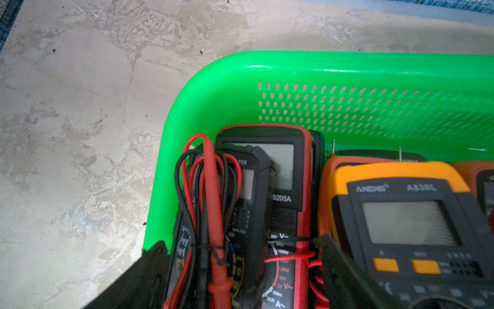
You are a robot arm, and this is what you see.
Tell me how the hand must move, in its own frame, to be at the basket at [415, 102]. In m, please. The gripper should go 0.14 m right, 0.06 m up and 0.08 m forward.
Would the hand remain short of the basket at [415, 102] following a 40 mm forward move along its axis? yes
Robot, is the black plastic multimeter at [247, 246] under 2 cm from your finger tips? yes
